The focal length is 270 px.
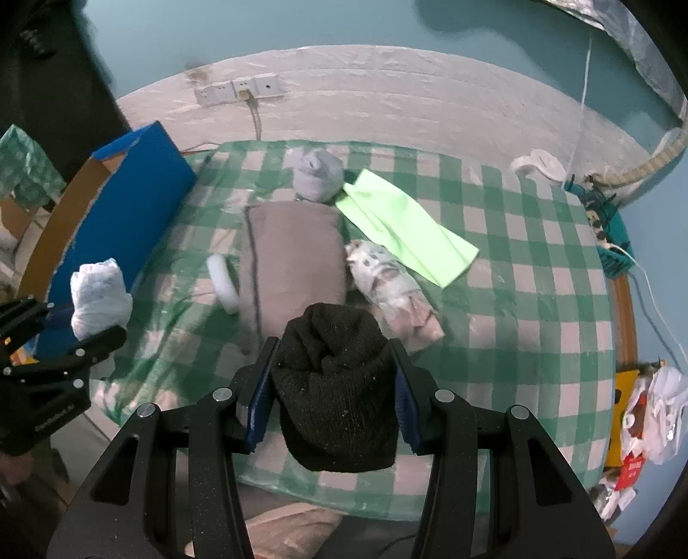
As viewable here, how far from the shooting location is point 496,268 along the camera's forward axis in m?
0.256

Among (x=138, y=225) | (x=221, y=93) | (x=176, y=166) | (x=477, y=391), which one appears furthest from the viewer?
(x=221, y=93)

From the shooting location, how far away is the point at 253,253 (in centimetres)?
24.5

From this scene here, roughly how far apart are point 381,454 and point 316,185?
0.262 m

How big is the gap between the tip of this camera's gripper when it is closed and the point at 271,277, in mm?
110

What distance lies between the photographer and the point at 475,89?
498 millimetres

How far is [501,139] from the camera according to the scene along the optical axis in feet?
1.979

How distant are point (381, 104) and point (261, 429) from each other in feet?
2.651

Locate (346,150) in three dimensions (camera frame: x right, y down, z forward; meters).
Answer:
(0.018, -0.168, 0.320)

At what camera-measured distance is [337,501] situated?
0.151 meters

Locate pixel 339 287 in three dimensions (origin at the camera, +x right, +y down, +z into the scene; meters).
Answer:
(0.006, 0.007, 0.218)

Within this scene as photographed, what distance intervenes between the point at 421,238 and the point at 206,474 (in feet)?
0.891

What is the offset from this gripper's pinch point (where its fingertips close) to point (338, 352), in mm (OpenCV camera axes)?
(1, -8, -30)

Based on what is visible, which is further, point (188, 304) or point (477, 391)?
point (188, 304)

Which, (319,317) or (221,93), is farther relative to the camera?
(221,93)

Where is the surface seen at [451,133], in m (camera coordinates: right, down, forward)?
(0.356, -0.438, 0.656)

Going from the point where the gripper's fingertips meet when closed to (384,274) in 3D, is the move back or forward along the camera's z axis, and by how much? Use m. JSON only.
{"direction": "forward", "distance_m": 0.084}

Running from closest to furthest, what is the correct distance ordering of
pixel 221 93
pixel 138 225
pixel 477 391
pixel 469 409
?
pixel 469 409 → pixel 477 391 → pixel 138 225 → pixel 221 93

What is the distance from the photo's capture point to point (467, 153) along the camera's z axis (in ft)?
2.296

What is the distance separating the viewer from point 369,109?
0.666 m

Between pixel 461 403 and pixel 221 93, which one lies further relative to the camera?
pixel 221 93

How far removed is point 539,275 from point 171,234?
451mm

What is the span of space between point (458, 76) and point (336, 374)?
758 millimetres

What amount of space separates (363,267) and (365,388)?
0.146 m

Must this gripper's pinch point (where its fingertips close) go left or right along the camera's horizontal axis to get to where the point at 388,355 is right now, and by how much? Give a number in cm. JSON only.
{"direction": "right", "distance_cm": 2.0}

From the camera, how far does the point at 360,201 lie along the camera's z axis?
0.291 m

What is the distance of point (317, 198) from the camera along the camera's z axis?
291 millimetres
